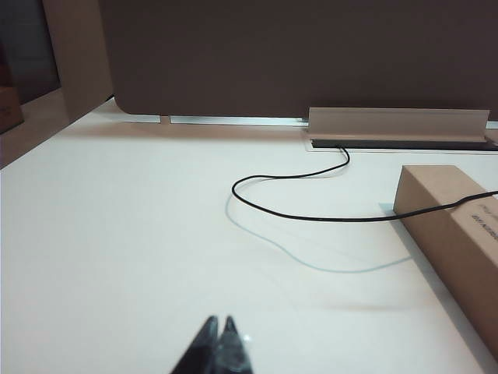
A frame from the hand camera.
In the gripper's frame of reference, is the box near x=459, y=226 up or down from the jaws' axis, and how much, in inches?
Move 4.2 inches down.
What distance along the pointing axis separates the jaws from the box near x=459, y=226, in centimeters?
20.2 centimeters from the fingertips.
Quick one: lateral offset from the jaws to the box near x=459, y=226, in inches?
About 7.5 inches right.
